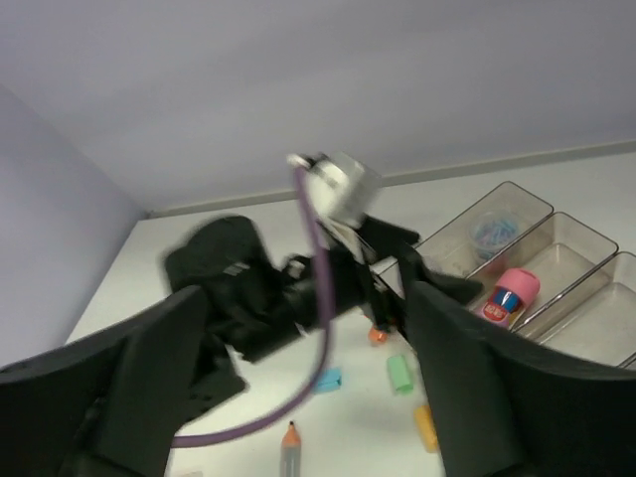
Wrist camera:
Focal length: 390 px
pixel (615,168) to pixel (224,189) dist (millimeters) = 707
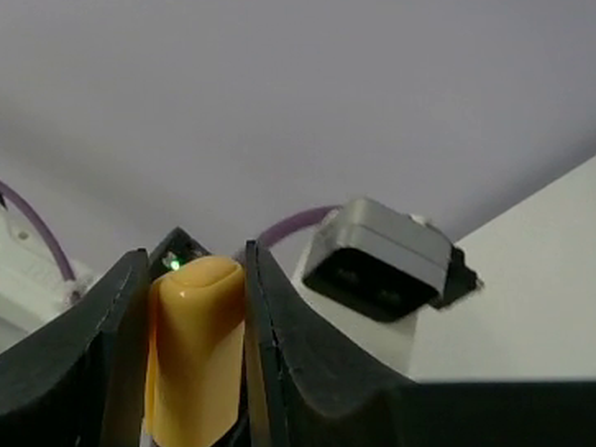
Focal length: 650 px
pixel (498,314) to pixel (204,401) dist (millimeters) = 530
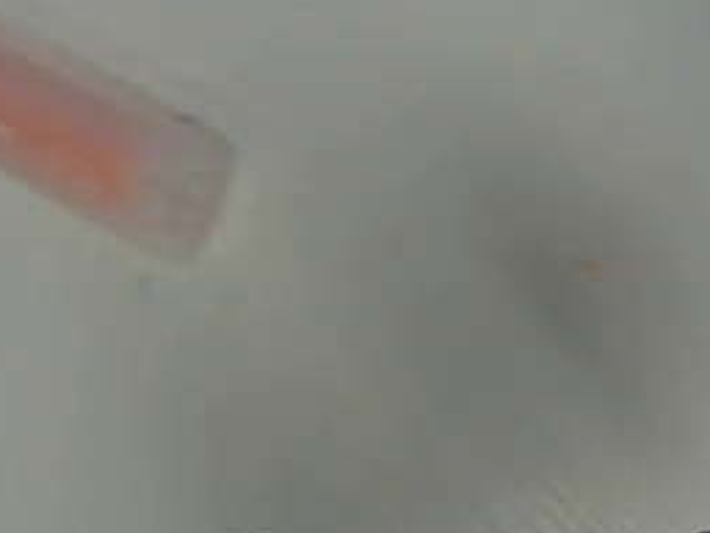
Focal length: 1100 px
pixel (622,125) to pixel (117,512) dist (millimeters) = 144
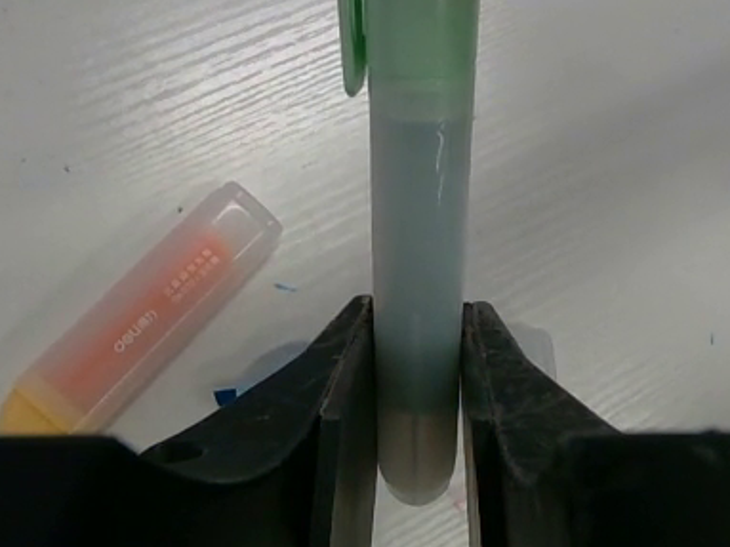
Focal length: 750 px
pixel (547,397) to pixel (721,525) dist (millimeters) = 60
